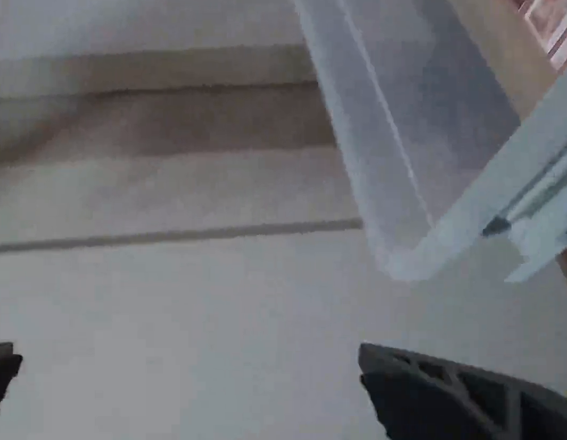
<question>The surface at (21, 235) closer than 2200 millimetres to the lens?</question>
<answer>Yes.</answer>
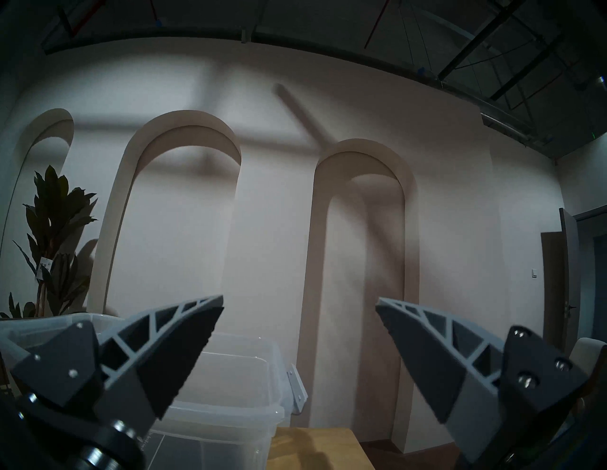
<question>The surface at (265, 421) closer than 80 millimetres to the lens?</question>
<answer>No.</answer>
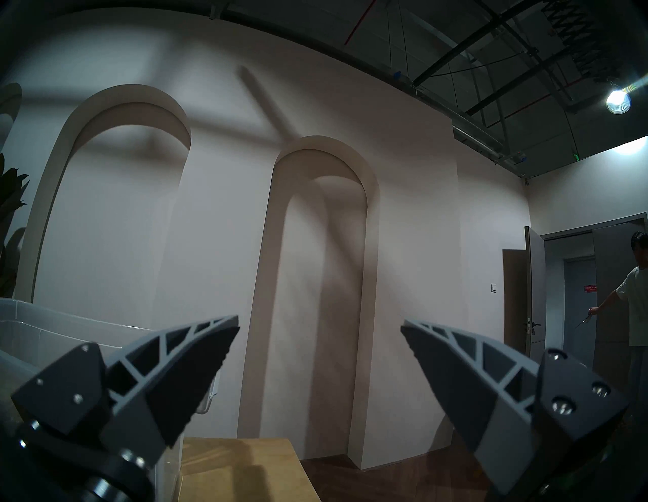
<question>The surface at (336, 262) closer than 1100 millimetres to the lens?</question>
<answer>No.</answer>
